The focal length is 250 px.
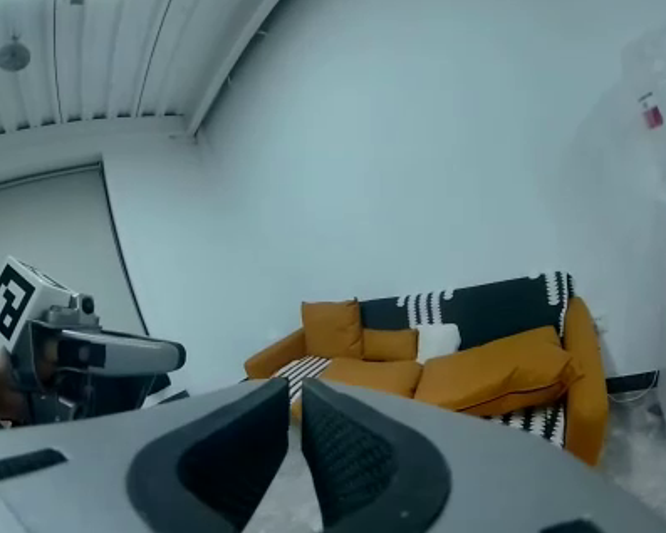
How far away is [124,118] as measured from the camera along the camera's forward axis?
1.737 metres

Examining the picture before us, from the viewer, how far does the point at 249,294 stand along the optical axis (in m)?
2.431

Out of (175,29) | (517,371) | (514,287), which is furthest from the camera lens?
(175,29)

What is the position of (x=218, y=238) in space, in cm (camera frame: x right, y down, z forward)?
(-112.0, -26.9, 231.8)

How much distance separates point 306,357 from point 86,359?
1621 mm

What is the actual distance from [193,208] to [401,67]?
2.096m

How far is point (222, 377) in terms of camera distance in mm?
2069

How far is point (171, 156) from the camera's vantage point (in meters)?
2.093

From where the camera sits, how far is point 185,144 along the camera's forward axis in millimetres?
2216

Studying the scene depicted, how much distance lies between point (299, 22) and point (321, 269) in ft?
5.661

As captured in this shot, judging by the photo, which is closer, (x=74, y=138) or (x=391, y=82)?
(x=391, y=82)

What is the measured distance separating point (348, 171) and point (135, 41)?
6.070ft

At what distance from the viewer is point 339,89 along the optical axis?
50.49 inches

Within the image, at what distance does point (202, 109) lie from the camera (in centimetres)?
200.1

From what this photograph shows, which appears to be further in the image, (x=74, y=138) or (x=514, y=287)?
(x=74, y=138)

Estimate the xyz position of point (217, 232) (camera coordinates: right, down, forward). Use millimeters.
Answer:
(-1143, -338, 2321)

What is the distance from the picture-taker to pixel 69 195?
1513 mm
